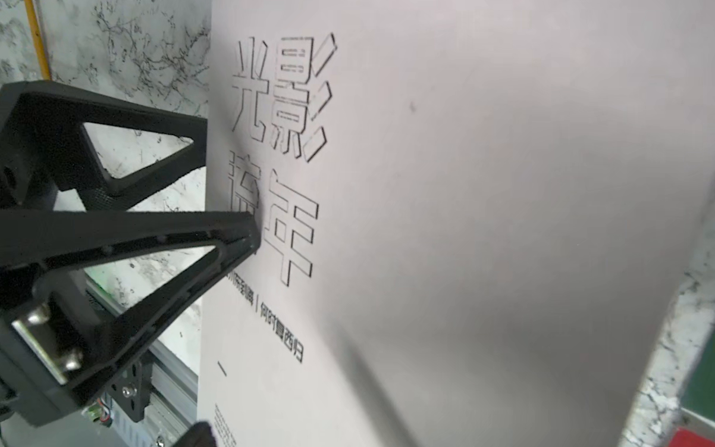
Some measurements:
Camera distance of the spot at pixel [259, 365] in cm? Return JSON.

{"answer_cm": 15.7}

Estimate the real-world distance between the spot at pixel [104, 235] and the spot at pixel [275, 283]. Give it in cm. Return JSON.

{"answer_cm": 5.4}

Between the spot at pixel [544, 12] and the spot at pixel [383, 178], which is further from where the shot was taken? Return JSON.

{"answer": "spot at pixel [383, 178]"}

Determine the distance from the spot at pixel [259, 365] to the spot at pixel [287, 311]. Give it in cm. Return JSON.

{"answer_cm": 3.4}

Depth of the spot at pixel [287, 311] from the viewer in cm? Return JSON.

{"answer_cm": 13.7}

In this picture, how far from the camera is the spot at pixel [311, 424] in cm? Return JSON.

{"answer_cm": 12.8}

